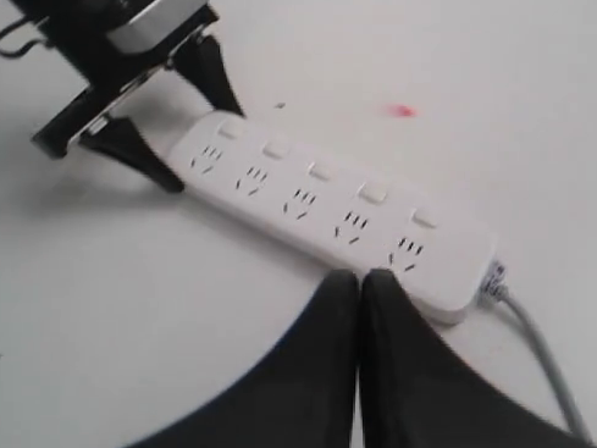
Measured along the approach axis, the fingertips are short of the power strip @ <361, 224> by 10in.
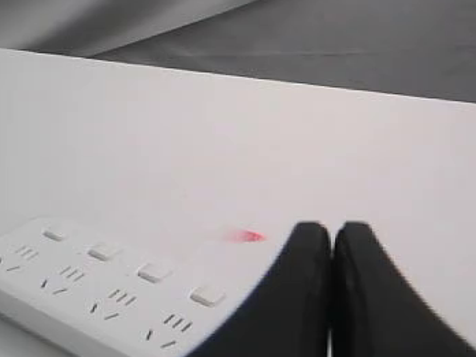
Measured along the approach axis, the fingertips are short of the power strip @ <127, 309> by 8in.
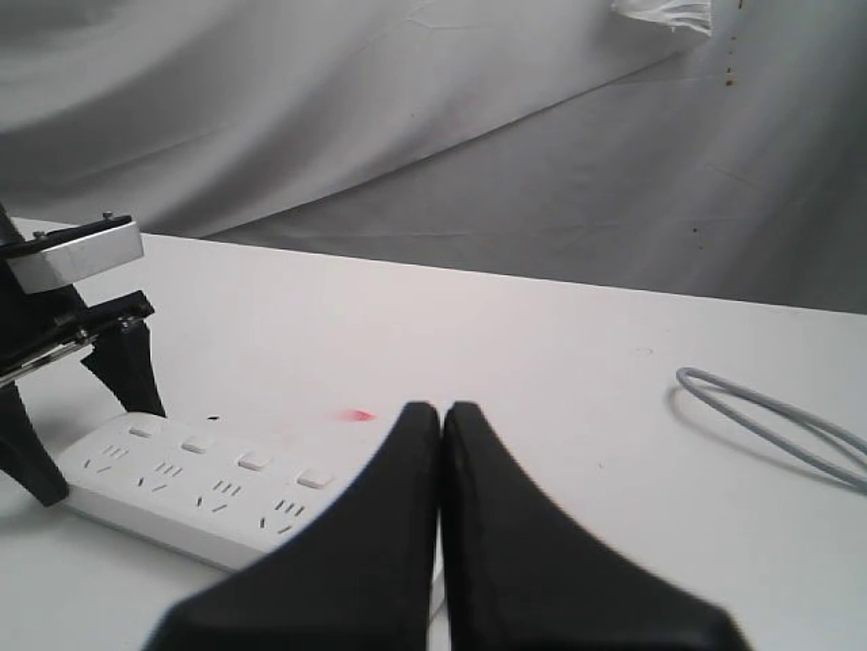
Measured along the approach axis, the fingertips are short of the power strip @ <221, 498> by 8in.
